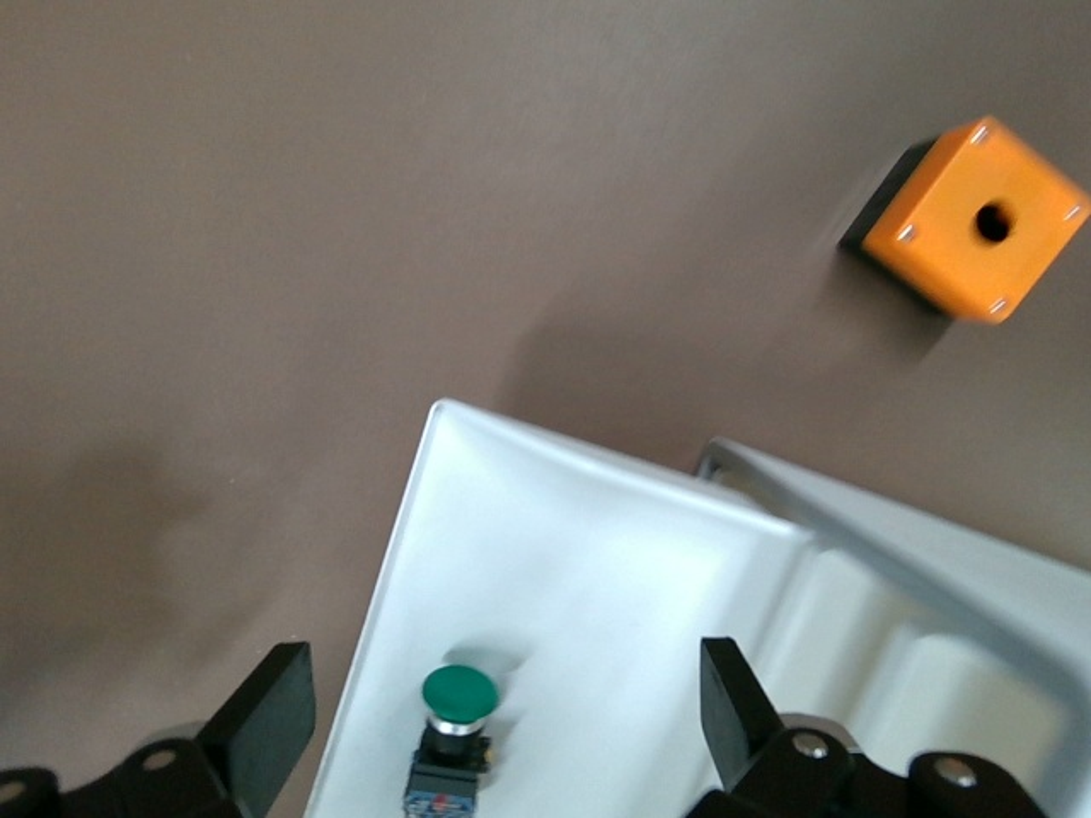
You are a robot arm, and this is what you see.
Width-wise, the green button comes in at 0.035 m.
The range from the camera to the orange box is 0.330 m.
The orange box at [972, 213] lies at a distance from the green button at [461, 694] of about 0.349 m.
